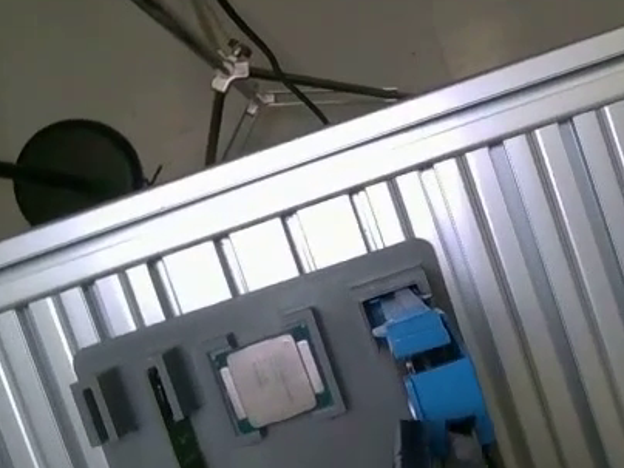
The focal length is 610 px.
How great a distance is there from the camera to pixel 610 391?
32.1cm

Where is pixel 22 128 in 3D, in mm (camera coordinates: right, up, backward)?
(-550, 200, -1243)

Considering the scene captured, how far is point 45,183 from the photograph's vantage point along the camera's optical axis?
1114mm

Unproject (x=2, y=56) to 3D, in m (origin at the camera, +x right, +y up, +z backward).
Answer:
(-0.591, 0.340, -1.256)

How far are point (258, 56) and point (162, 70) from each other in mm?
185

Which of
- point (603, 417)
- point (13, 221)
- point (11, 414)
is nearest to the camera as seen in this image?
point (603, 417)

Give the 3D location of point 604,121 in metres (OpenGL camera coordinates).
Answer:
(0.165, 0.064, -0.331)

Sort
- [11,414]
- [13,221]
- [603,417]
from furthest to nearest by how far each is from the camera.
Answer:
[13,221] → [11,414] → [603,417]

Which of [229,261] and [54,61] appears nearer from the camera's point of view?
[229,261]

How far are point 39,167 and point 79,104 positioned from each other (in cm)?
15.4

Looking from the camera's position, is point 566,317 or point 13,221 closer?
point 566,317

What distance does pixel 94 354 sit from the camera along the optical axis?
35.1 centimetres

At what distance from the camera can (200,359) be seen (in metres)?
0.34

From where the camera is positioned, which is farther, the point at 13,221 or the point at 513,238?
the point at 13,221

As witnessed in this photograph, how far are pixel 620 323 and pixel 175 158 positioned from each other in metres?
0.99

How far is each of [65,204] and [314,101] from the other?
48.6 cm

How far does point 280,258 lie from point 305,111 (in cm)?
82.3

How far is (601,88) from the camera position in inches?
12.92

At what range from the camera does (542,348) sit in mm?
327

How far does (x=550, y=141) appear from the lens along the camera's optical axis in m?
0.33

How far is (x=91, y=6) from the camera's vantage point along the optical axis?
1.24 m

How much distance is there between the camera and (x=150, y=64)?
3.977 ft

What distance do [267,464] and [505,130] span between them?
0.22 meters
